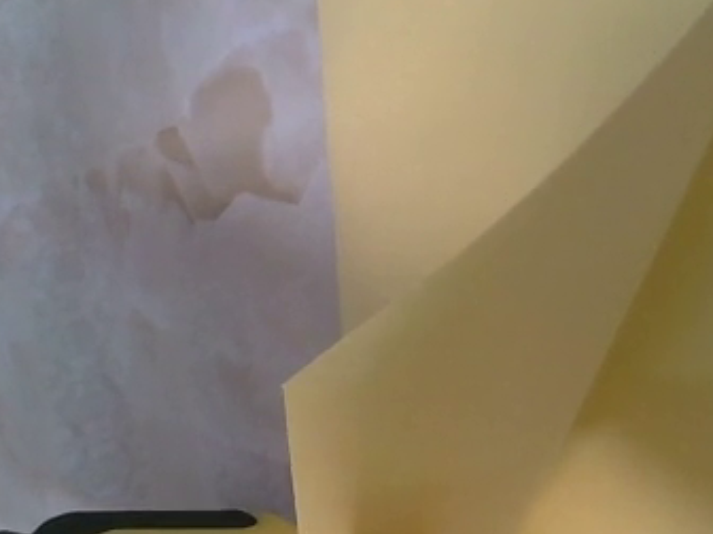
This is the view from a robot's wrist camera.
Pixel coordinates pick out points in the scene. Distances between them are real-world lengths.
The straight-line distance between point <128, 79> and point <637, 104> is 12cm.
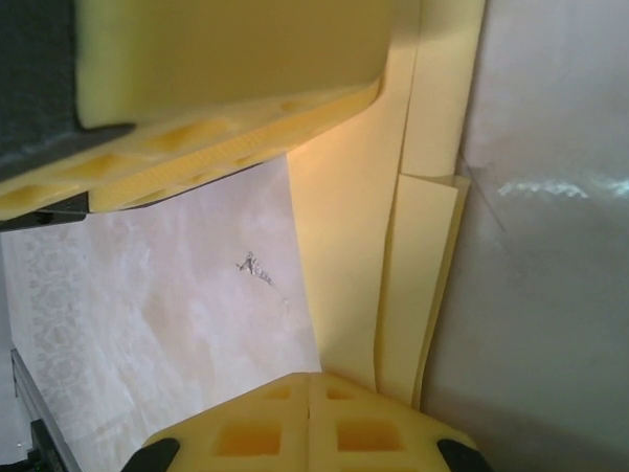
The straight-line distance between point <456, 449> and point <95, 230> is 22cm.
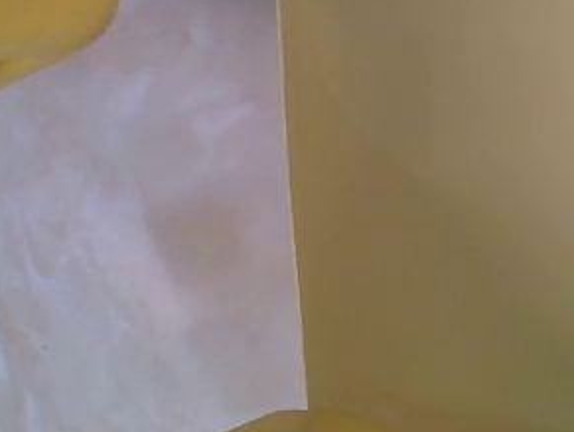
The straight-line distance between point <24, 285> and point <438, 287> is 11cm.
